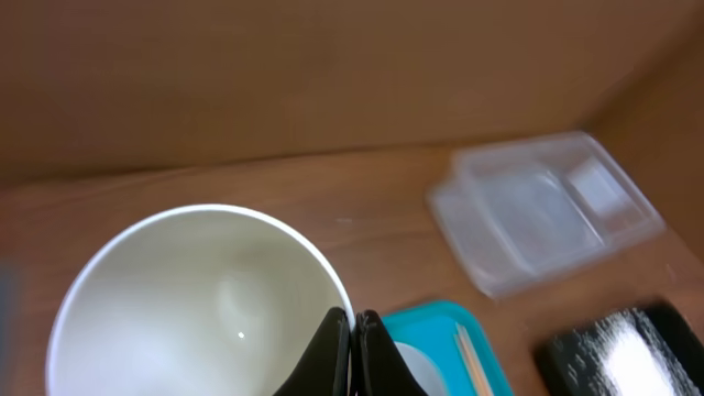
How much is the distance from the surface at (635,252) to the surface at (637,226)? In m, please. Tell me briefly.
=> Roughly 0.137 m.
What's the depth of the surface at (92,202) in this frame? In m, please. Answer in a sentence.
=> The surface at (92,202) sits about 0.439 m away.
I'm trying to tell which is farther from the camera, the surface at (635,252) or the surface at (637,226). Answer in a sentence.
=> The surface at (635,252) is deeper.
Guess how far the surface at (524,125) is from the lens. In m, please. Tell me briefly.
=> Close to 0.738 m.
